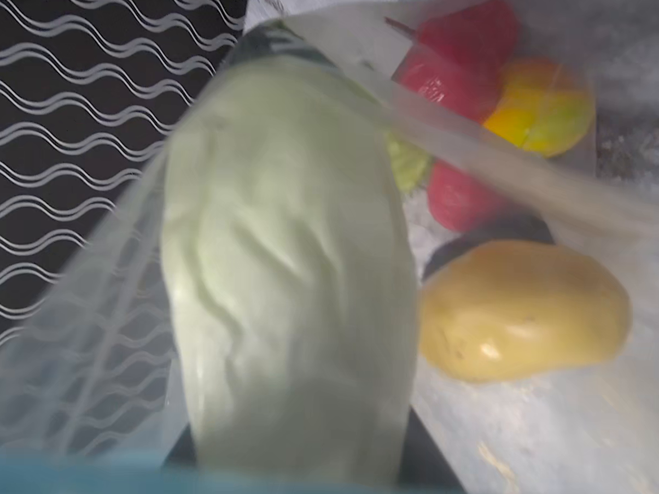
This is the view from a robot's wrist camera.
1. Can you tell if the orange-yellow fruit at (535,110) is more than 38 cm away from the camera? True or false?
false
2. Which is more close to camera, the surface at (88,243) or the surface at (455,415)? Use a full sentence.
Comparing the surface at (88,243) with the surface at (455,415), the nearer to the camera is the surface at (455,415).
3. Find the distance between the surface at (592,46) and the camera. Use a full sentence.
The distance from the camera to the surface at (592,46) is 22.5 cm.
